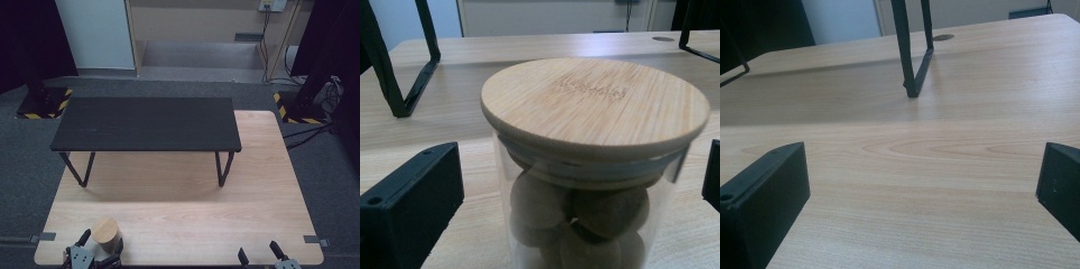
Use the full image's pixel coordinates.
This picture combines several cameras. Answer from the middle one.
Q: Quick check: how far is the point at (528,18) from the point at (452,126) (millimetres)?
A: 1487 mm
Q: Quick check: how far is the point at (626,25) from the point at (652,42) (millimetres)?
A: 1220 mm
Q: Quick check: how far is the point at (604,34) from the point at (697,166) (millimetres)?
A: 586 mm
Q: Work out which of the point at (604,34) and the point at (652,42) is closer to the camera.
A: The point at (652,42)
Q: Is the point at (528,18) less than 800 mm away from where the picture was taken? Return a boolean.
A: False
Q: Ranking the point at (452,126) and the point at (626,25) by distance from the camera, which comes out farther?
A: The point at (626,25)
